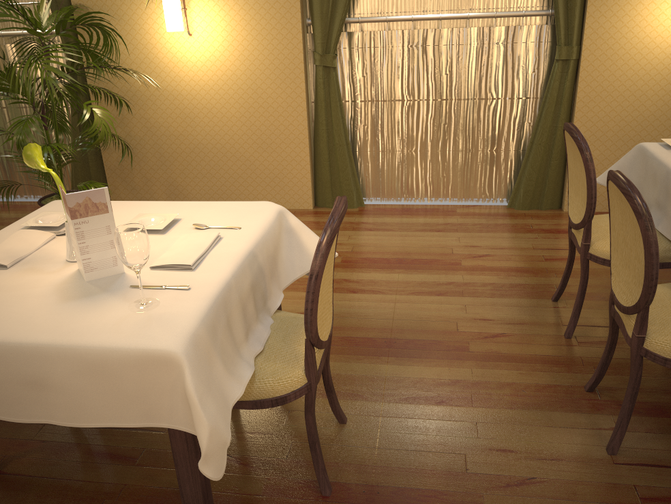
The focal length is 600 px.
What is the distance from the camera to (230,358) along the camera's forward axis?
172 cm

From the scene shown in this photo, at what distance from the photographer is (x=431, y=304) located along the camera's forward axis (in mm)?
3165

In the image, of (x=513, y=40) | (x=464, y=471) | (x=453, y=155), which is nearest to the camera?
(x=464, y=471)

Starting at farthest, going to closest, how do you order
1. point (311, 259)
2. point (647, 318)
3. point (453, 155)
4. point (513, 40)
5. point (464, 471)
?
point (453, 155)
point (513, 40)
point (311, 259)
point (464, 471)
point (647, 318)

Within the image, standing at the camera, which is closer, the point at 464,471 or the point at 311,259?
the point at 464,471

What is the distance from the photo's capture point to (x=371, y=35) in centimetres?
427

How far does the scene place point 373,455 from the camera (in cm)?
215

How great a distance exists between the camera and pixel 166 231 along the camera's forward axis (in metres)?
2.18

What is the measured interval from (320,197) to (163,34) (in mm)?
1612

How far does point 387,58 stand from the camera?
14.1 ft

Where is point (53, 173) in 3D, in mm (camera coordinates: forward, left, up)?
(1889, 880, 246)

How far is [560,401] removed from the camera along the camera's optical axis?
2.38 metres

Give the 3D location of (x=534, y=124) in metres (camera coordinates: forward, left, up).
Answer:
(4.32, -1.42, 0.91)

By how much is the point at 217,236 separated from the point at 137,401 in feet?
2.33

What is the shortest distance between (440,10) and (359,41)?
23.4 inches

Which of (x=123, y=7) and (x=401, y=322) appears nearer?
(x=401, y=322)

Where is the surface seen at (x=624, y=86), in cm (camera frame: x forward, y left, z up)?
(397, -189, 108)

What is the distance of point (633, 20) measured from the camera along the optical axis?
381 centimetres

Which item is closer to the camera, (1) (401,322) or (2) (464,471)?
(2) (464,471)

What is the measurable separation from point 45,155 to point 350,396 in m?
2.25

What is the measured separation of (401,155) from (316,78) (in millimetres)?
850

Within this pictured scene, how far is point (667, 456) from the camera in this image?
2.09m

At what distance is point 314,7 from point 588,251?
251cm
